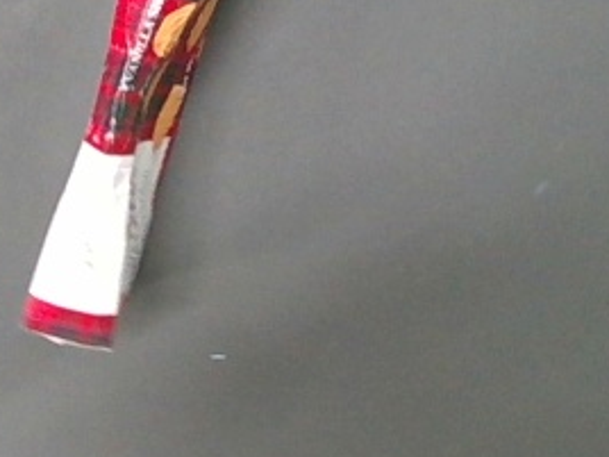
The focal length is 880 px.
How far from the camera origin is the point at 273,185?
0.487 m

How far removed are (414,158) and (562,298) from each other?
0.122 m

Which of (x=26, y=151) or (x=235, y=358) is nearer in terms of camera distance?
(x=26, y=151)

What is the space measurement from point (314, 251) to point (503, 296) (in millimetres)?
113

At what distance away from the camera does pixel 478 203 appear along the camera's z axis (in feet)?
1.660

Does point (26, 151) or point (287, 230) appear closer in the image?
point (26, 151)

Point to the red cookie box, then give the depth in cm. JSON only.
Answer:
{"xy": [137, 92], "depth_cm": 35.6}

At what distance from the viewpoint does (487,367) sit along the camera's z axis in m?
0.531

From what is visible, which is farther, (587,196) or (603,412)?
(603,412)

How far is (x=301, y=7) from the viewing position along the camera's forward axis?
0.467 metres

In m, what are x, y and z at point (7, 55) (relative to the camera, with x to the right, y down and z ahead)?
(-0.156, -0.091, 0.449)

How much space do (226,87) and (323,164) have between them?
6.8 centimetres

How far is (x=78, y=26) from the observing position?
17.78 inches

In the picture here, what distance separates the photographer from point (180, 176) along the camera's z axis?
18.83 inches

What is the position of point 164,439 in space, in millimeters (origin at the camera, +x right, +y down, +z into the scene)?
(-83, 125, 514)

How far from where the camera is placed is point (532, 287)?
1.714 feet

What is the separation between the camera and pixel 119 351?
1.630ft

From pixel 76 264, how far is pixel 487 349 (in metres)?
0.258
